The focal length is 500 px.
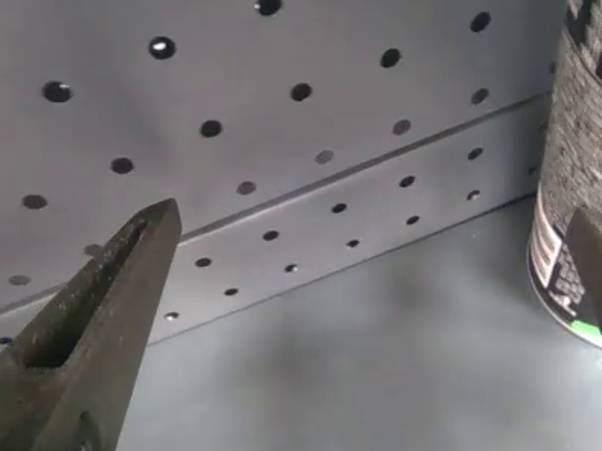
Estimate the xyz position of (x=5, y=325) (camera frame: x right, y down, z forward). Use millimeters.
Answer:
(-100, 34, 174)

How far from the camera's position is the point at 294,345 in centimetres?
19.1

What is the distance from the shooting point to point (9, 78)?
110 millimetres

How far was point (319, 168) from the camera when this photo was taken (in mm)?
154

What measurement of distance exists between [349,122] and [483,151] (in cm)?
5.4

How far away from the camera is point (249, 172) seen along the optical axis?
148 millimetres

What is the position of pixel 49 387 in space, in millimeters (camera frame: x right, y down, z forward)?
(-38, 24, 76)

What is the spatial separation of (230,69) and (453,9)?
56mm

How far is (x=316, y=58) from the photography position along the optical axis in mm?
124

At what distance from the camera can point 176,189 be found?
146 mm

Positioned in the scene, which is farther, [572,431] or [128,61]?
[572,431]

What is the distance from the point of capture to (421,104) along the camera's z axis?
14.3 cm

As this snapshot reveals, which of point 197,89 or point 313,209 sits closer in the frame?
point 197,89

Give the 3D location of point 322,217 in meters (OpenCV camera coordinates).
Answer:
(0.008, -0.003, 0.172)

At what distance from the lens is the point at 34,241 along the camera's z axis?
14.8 cm

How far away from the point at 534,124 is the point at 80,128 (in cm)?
13.5

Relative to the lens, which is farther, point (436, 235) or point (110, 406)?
point (436, 235)

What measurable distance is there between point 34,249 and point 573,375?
0.178m

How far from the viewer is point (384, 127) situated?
5.76 inches

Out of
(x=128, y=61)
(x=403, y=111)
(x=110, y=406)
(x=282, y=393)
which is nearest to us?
(x=110, y=406)

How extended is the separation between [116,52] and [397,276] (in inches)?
5.06

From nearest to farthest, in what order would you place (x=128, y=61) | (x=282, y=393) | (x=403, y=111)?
1. (x=128, y=61)
2. (x=403, y=111)
3. (x=282, y=393)

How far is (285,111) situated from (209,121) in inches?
0.78
